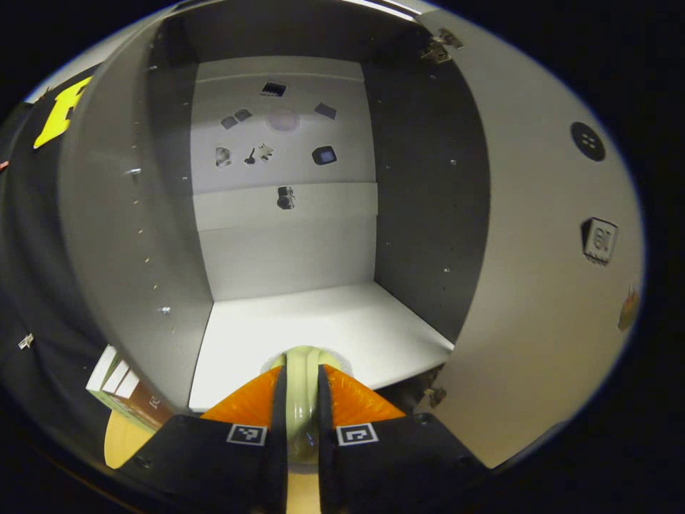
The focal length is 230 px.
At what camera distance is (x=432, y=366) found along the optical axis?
0.834 feet

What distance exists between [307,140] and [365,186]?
15.7 centimetres

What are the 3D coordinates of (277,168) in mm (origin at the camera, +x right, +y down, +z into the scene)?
(-115, -188, 382)

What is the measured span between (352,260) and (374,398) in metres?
0.408

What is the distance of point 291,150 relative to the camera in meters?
0.381

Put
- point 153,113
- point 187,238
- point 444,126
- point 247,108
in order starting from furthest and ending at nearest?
point 247,108
point 187,238
point 444,126
point 153,113

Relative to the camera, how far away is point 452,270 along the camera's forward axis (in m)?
0.291

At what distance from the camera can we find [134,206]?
5.41 inches

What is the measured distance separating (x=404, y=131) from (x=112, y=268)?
0.436 m

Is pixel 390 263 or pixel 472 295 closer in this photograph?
pixel 472 295

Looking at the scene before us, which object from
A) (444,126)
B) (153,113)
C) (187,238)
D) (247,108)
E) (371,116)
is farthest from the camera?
(371,116)

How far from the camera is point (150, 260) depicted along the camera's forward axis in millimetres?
166

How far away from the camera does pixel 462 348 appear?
0.245 meters

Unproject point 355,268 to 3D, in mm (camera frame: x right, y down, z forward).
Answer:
(30, 27, 500)

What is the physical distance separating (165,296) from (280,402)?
201mm

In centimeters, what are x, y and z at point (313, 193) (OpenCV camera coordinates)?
(-5.2, -13.7, 41.4)

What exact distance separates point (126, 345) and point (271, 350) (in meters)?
0.206

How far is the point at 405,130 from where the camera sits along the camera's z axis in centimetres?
32.1

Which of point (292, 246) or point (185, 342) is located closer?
point (185, 342)

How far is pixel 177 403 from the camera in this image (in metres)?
0.139

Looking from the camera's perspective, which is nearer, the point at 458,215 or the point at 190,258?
the point at 458,215

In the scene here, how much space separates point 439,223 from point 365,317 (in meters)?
0.209

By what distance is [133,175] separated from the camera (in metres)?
0.131
